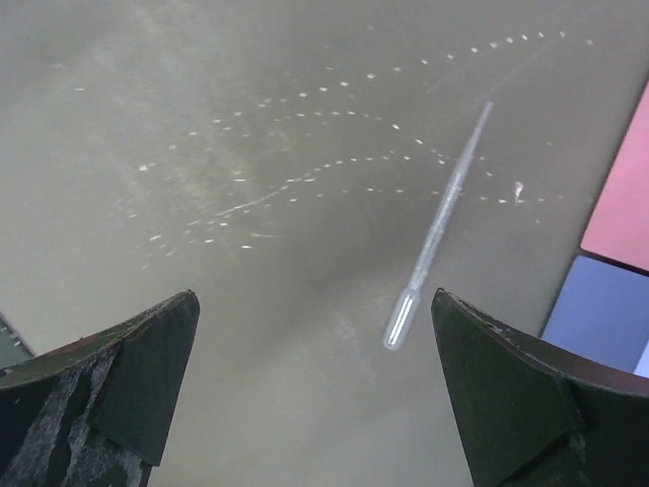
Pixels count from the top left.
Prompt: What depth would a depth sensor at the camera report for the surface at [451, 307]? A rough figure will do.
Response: 129 mm

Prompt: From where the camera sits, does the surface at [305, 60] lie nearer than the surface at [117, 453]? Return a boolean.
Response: false

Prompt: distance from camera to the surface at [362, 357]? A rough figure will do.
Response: 253 mm

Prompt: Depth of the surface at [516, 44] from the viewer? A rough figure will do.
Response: 216 mm

